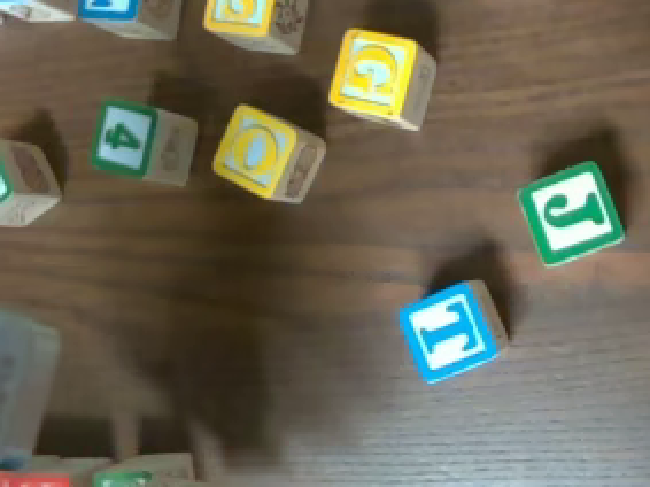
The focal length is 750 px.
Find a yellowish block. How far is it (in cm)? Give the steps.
Pixel: (269, 152)
Endpoints: (225, 137), (313, 177)
Apparent span = √((313 − 225)² + (177 − 137)²) = 97 px
Actual span ≈ 3.9 cm
Depth = focal length × actual span / apparent span = 750 × 3.9 / 97 = 30.2 cm
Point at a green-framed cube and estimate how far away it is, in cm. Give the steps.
Pixel: (570, 214)
Endpoints: (532, 229), (611, 198)
Apparent span = √((611 − 532)² + (229 − 198)²) = 85 px
Actual span ≈ 3.0 cm
Depth = focal length × actual span / apparent span = 750 × 3.0 / 85 = 26.5 cm
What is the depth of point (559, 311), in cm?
29.5
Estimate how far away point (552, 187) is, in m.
0.265
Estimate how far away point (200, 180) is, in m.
0.338
